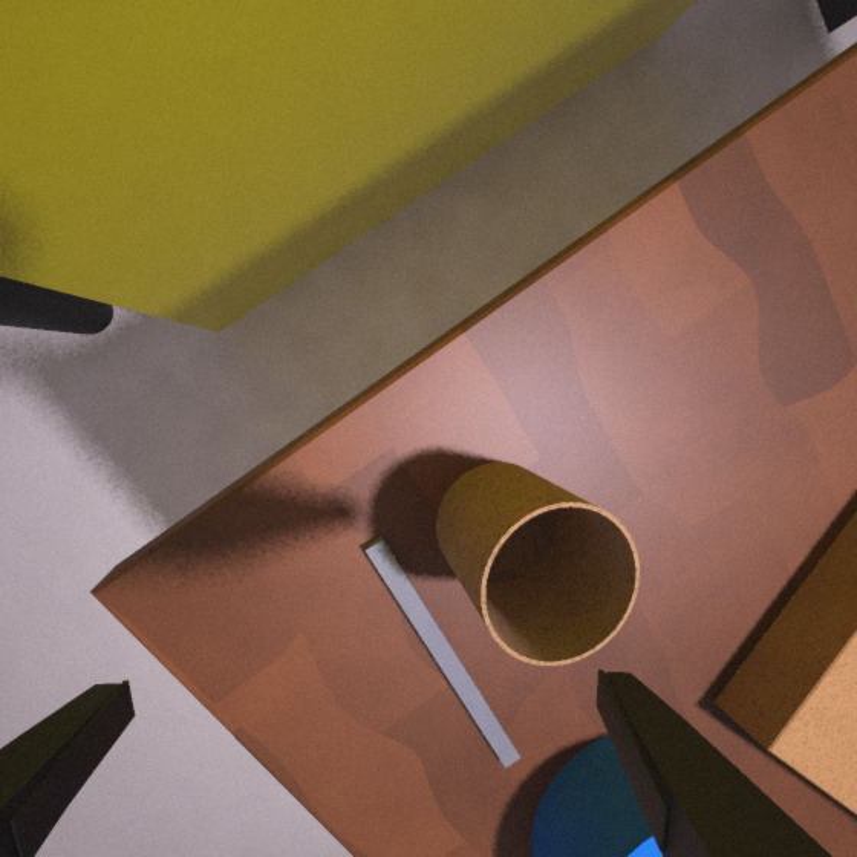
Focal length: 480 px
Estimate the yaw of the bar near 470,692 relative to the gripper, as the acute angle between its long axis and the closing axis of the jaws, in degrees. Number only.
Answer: 62
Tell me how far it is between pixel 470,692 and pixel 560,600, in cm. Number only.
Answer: 6.9
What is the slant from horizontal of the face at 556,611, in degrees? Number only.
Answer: 90
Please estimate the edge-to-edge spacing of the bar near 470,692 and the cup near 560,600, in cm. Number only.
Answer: 1.8
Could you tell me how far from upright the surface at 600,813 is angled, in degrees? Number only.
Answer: 0
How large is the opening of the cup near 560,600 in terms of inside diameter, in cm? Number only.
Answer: 5.2
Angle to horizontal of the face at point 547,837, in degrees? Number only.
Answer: 90
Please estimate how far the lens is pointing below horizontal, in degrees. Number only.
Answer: 76
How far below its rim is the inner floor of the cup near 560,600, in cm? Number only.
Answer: 5.7
